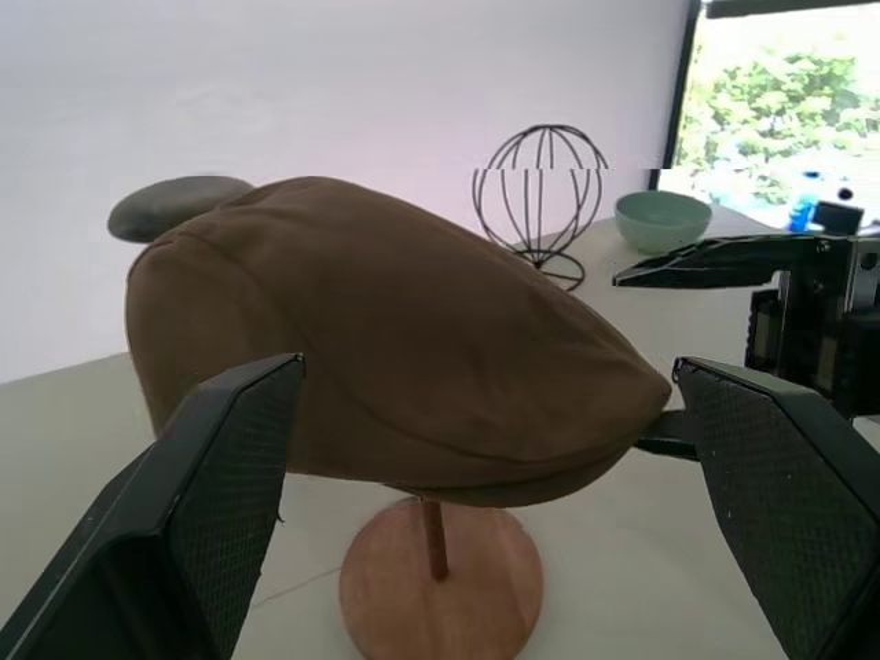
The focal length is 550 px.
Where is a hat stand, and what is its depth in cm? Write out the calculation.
Pixel: (440, 585)
Edge pixels: (340, 579), (543, 579)
Size in pixels = 543 - 340 = 203 px
True size ≈ 13.9 cm
Distance = focal length × true size / size in pixels = 550 × 13.9 / 203 = 37.7 cm
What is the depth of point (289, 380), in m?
0.096
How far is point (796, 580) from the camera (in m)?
0.071
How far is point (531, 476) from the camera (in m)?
0.174
